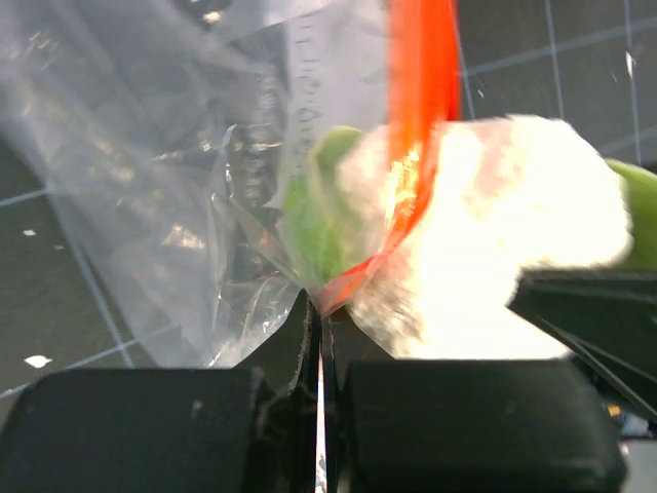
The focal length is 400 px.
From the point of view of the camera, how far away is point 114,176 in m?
0.250

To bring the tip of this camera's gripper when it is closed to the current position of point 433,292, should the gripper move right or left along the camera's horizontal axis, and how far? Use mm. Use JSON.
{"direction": "right", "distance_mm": 33}

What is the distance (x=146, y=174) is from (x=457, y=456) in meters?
0.270

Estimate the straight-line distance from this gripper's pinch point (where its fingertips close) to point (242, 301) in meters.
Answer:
0.152

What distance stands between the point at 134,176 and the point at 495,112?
29.5cm

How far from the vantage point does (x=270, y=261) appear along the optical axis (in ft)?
0.936

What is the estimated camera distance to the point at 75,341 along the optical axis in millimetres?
255

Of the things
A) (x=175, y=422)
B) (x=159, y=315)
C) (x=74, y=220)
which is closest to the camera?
(x=175, y=422)

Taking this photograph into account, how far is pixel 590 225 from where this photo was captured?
0.108 meters

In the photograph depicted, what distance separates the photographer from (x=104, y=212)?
25.1 centimetres

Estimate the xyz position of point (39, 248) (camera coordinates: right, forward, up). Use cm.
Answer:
(-17.5, 24.0, 0.0)

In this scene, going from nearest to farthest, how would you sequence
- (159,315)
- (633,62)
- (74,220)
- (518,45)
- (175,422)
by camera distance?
(175,422), (74,220), (159,315), (518,45), (633,62)

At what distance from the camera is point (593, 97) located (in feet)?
1.287

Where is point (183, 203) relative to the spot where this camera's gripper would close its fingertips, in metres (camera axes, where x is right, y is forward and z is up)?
(-0.095, 0.120, 0.048)

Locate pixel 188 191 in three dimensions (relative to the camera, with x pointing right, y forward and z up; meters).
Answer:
(-0.095, 0.270, 0.038)

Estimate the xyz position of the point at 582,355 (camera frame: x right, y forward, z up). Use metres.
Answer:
(0.079, 0.125, -0.033)

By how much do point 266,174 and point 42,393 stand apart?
25.7cm

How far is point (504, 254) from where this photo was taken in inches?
4.44

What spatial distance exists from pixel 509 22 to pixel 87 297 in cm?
39.2

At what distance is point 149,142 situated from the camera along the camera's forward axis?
256 mm

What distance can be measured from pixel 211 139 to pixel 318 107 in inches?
2.99

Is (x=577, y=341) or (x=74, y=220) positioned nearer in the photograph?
(x=577, y=341)

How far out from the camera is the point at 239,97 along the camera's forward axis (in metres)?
0.271

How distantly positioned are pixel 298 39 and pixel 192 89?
81 mm

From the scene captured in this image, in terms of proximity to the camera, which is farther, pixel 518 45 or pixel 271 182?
pixel 518 45

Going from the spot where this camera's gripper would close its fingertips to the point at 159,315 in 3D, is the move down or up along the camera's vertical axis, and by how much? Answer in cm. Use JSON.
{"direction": "down", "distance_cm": 2.7}
